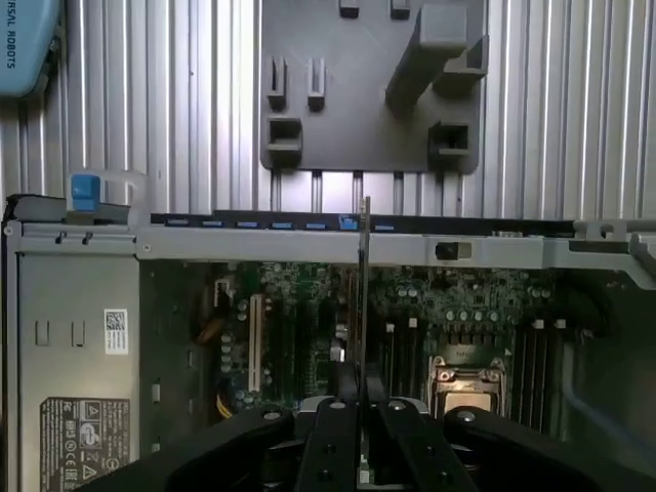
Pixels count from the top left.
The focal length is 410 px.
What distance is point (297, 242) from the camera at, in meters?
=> 0.217 m
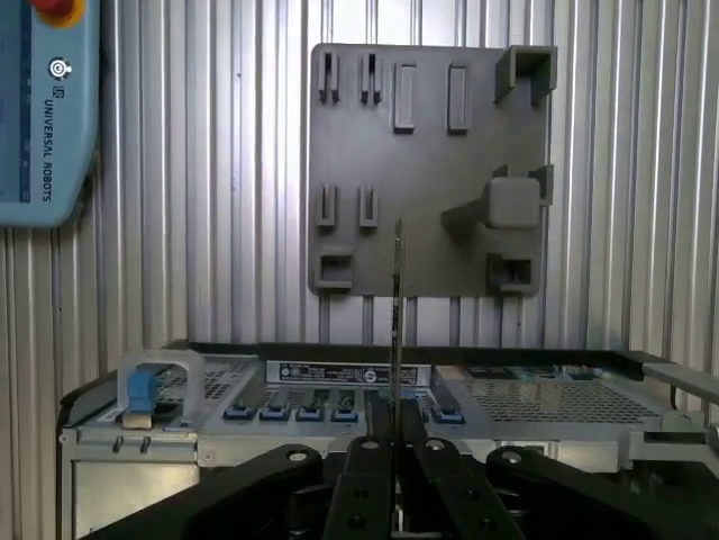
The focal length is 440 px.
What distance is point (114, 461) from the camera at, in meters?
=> 0.229 m
